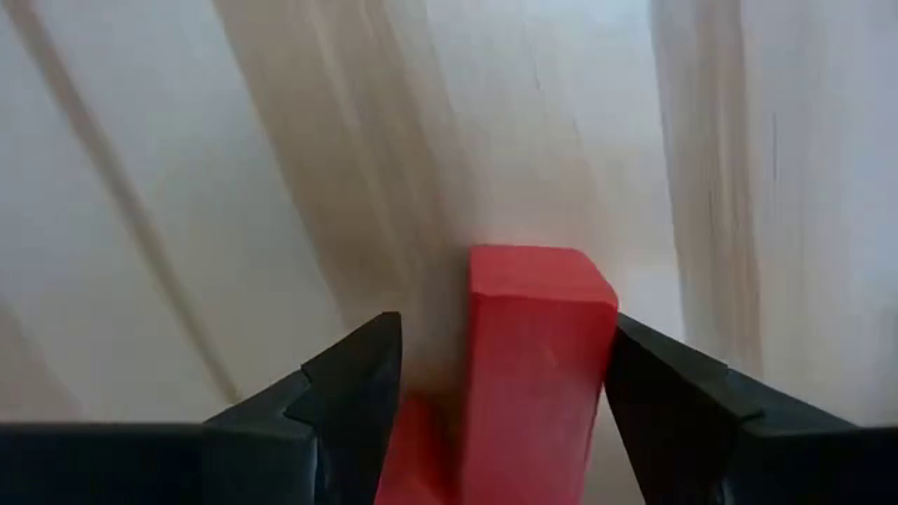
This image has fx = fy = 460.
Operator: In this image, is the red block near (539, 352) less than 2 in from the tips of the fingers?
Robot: Yep.
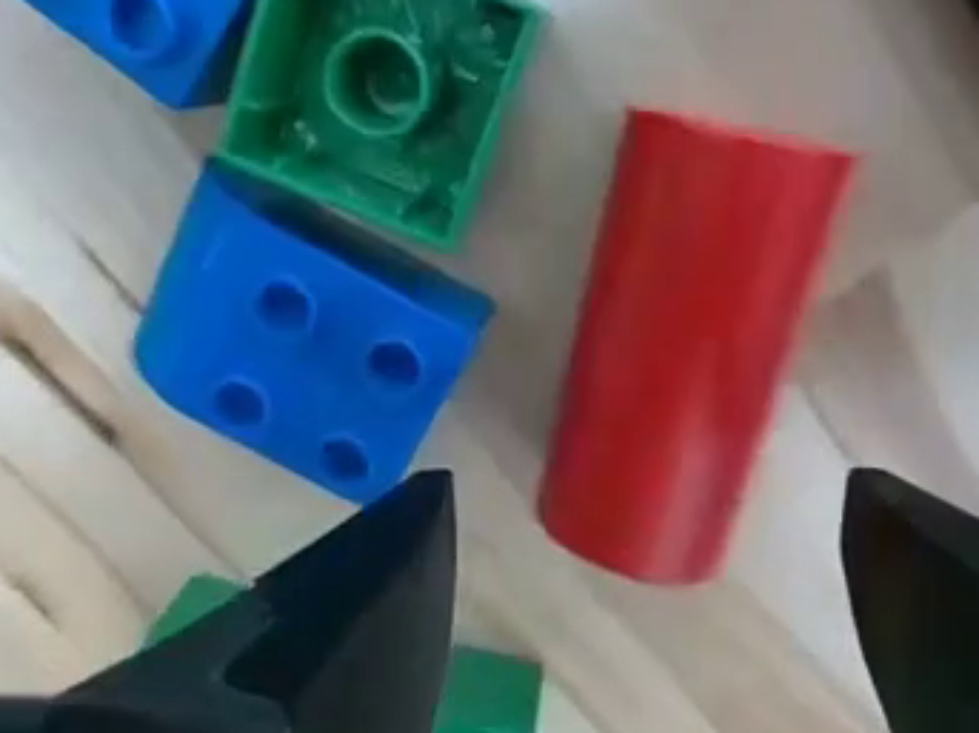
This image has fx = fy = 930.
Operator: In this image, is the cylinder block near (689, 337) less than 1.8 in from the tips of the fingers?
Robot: Yep.
